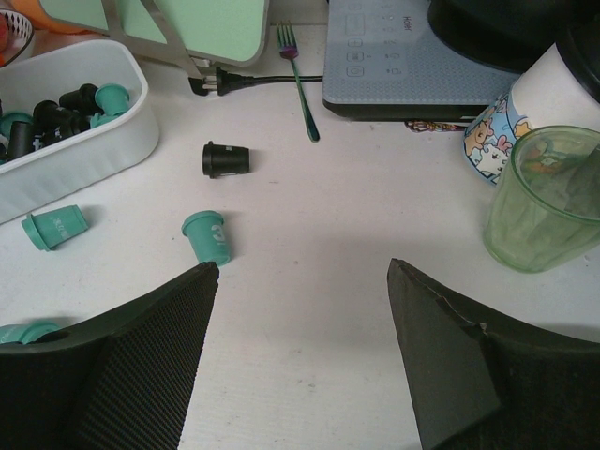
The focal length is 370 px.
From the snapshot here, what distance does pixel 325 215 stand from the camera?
1.105ft

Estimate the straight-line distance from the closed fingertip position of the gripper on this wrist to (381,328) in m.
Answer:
0.155

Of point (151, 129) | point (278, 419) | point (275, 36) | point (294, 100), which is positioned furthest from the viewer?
point (275, 36)

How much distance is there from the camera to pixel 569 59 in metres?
0.240

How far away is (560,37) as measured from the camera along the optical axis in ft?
0.826

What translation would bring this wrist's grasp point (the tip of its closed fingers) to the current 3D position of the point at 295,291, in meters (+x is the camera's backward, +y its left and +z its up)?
(-0.149, 0.000, -0.034)

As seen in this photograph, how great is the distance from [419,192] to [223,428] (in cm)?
25.4

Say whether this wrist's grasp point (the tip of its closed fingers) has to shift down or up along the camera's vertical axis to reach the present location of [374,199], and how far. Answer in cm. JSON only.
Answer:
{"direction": "up", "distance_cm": 4.4}

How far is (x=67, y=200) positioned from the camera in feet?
1.199

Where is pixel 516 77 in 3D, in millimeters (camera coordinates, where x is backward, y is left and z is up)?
(-352, -206, 145)

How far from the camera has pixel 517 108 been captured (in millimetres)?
279

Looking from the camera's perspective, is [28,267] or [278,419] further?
[28,267]

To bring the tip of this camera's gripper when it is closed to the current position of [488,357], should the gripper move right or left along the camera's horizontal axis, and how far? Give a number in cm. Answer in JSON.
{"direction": "right", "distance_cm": 4.1}

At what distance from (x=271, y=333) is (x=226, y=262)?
0.073m

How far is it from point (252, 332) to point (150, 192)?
0.593 ft

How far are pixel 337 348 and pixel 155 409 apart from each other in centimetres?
19.3

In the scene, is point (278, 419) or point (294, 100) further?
point (294, 100)

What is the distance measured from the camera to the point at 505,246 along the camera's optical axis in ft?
0.914

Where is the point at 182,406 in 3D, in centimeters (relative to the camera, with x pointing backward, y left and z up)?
(-11.3, 3.7, -5.6)

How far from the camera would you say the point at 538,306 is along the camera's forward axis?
0.279 meters

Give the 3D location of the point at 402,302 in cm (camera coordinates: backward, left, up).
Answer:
(-13.0, -3.5, -2.7)

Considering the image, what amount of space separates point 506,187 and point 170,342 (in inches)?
9.23

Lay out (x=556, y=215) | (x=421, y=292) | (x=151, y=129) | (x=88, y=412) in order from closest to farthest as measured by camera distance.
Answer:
(x=88, y=412) → (x=421, y=292) → (x=556, y=215) → (x=151, y=129)

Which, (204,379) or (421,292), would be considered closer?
(421,292)

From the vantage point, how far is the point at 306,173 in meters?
0.365

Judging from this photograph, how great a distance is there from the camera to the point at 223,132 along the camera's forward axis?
1.327 feet

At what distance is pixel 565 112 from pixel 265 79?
0.313m
